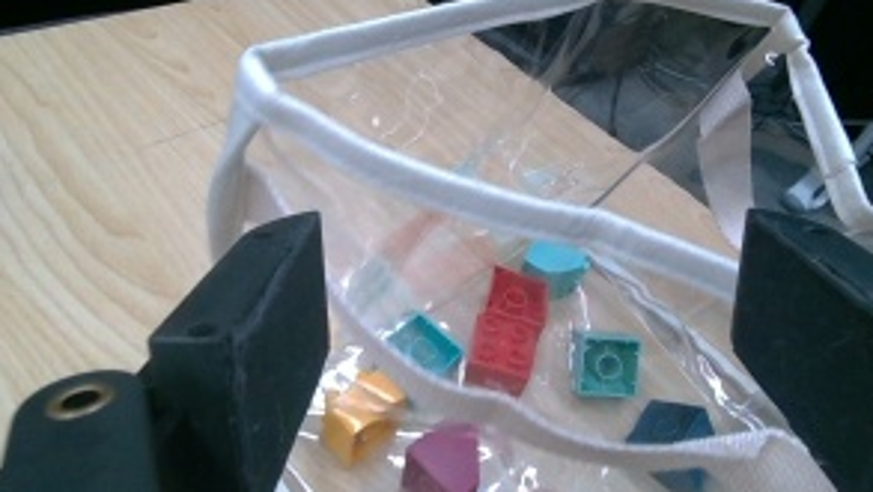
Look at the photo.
The breadth of the teal brick seen at column 606, row 371 is about 3.6 centimetres.
The depth of the red brick seen at column 510, row 329 is 34.6 centimetres.
Comparing how far the teal brick seen at column 606, row 371 and the yellow brick seen at column 359, row 418 are from the camera, the nearer is the yellow brick.
